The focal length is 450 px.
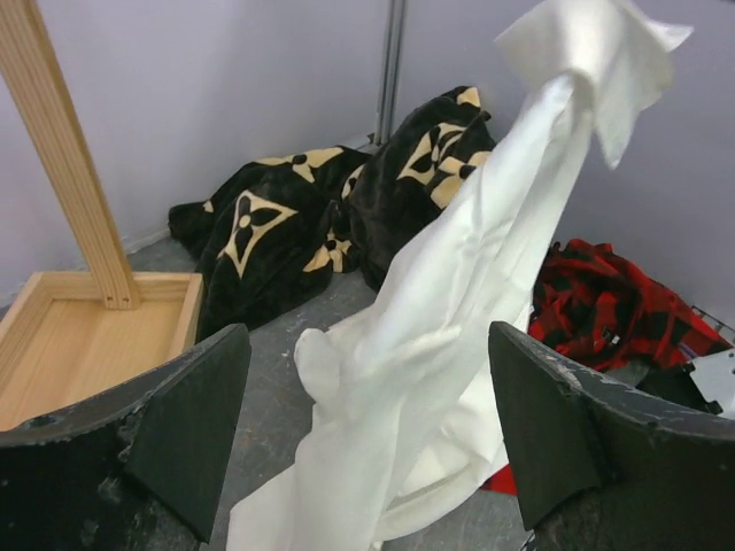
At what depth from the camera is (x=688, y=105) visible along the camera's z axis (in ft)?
2.069

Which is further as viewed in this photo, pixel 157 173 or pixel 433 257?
pixel 157 173

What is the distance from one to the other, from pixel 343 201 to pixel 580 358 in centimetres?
45.2

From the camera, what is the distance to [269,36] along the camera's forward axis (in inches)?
28.43

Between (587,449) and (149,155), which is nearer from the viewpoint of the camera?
(587,449)

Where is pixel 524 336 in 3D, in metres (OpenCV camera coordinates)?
(0.042, 0.017, 0.125)

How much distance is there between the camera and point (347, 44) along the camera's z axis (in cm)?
85.3

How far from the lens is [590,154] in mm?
764

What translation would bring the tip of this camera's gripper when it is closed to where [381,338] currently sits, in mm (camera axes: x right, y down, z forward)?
(6, 9, 54)

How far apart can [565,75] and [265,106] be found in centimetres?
67.9

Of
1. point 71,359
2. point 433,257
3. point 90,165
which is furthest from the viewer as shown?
point 71,359

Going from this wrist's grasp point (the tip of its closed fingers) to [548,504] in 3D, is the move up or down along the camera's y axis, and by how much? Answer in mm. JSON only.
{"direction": "down", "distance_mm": 32}

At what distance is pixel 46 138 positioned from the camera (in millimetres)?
452

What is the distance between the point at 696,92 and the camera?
0.618m

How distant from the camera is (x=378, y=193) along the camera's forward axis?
0.722 meters

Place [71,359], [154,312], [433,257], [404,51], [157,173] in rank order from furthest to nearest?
[404,51]
[157,173]
[154,312]
[71,359]
[433,257]

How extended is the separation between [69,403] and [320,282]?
366 mm

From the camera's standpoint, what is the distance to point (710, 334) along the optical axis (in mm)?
636

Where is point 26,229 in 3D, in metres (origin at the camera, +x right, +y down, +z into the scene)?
(-0.492, -0.065, 0.626)

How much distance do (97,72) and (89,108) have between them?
0.158 ft

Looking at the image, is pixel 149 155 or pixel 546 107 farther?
pixel 149 155

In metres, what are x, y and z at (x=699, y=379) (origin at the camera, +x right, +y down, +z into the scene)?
(0.336, 0.108, 0.458)

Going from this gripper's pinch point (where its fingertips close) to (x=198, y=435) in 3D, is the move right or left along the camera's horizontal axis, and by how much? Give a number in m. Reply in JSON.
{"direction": "left", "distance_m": 0.039}

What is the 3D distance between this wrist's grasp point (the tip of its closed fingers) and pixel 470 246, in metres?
0.079

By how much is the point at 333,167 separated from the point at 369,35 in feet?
0.937

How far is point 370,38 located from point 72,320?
728 millimetres

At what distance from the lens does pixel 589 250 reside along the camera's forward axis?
67.8cm
